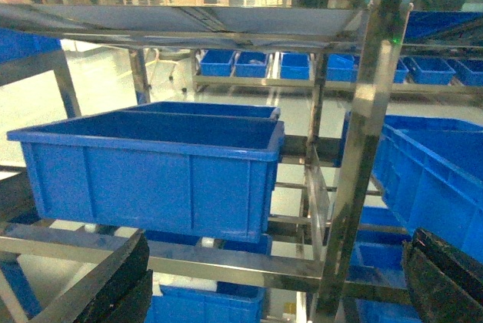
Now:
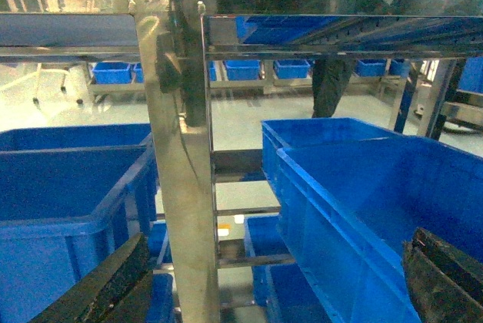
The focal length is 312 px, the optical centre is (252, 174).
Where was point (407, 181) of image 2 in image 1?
out of view
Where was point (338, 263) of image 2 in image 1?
[449, 219]
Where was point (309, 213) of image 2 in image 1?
[423, 181]
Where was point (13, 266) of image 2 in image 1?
[209, 179]
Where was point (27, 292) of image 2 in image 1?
[212, 200]
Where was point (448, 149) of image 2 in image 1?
out of view
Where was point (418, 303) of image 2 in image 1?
on the gripper
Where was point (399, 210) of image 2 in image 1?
out of view
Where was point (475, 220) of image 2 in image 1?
out of view
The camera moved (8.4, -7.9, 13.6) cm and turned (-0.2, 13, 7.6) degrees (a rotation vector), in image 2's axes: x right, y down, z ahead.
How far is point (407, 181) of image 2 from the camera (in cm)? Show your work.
Match in image 1: out of view, so can't triangulate
Depth ≈ 69.3 cm
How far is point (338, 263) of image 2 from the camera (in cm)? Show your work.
Match in image 1: (449, 219)
Lens distortion: small
Without the rotation = (449, 219) rotated by (0.2, -13, -7.6) degrees = (365, 194)
Shift in y = 194 − 263 = -69 px
Pixels from centre = 194 − 174 = 20 px
Depth = (focal length × move down − pixels from centre × move ahead) ÷ shift = (312 × (-7.9) − 20 × 13.6) ÷ (-69) = (-2464.8 − 272) ÷ (-69) = -2736.8 ÷ (-69) = 39.7 cm
